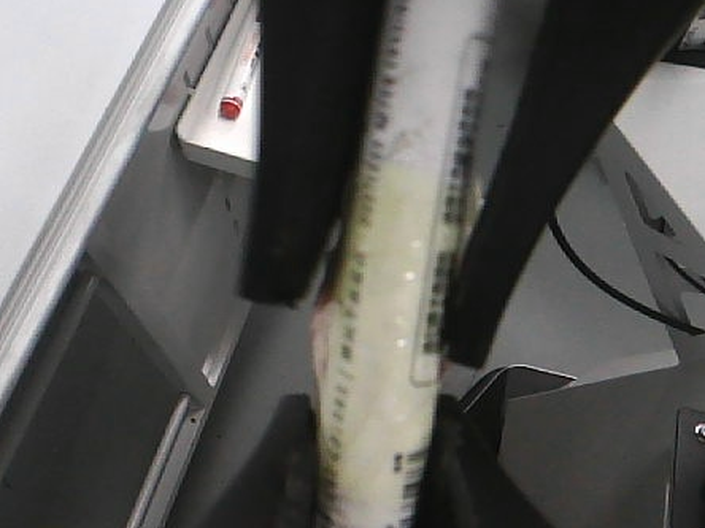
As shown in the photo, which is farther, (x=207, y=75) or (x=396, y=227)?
(x=207, y=75)

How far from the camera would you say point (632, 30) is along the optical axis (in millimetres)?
84

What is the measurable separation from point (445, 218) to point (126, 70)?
12.18 inches

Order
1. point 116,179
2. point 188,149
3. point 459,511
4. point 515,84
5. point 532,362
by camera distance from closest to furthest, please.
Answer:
point 459,511 < point 515,84 < point 116,179 < point 188,149 < point 532,362

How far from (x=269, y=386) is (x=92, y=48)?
0.787 meters

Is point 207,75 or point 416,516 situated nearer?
point 416,516

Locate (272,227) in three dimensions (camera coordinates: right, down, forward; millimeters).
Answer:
(-10, -4, 94)

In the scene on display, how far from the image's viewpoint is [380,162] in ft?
0.286

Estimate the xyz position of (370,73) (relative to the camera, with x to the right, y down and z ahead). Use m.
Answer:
(0.002, -0.022, 0.088)

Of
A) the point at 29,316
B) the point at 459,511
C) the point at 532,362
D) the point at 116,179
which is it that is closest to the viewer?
the point at 459,511

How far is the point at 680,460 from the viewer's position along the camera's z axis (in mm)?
422

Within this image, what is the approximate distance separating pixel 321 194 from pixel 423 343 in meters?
0.021

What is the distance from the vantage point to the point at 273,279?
9.8 centimetres

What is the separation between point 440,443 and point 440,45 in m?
0.047

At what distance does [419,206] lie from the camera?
87mm

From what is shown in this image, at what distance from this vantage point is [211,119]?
53.4 centimetres

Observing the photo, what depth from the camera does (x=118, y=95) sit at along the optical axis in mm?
358

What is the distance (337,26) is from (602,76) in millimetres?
30

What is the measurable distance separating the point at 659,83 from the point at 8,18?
0.370 m

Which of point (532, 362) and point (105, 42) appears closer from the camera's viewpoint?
point (105, 42)

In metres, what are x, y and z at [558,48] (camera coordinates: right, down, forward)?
(0.023, -0.024, 0.085)

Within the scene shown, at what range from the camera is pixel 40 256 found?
328 mm

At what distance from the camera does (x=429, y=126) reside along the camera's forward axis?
3.37 inches
